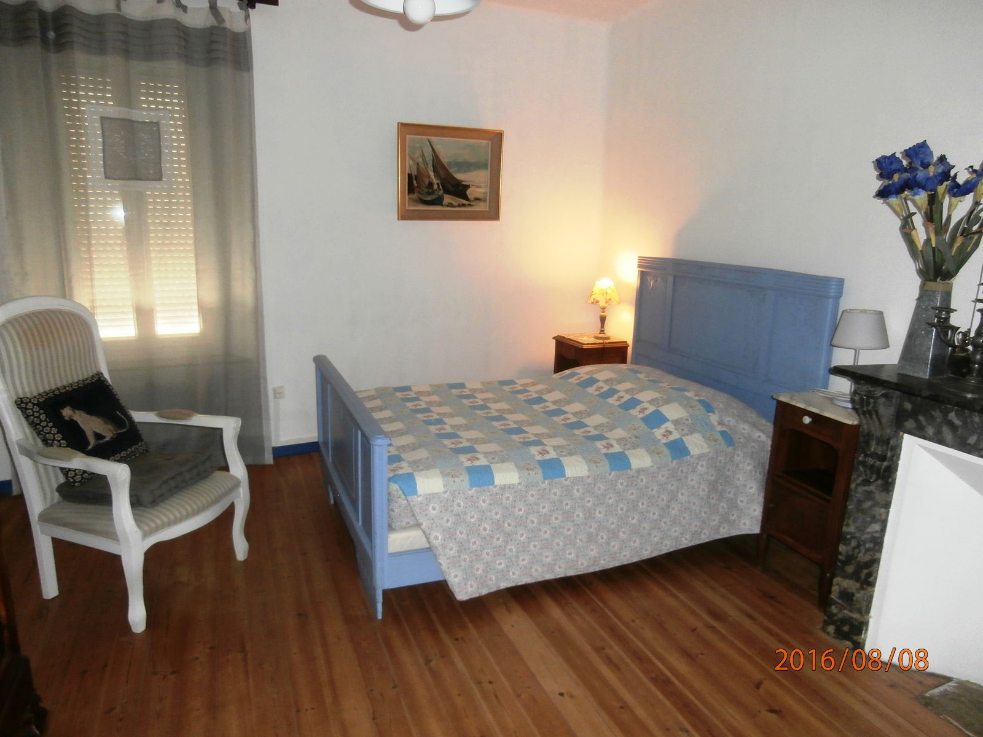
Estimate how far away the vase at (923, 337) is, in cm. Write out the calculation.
Edge pixels: (933, 282), (921, 377)
True span ≈ 32.5 cm
Apparent span = sqrt((933 - 921)^2 + (377 - 282)^2) = 96 px
Focal length ≈ 680 px
Distance from the camera = focal length * true span / apparent span = 680 * 32.5 / 96 = 230.2 cm
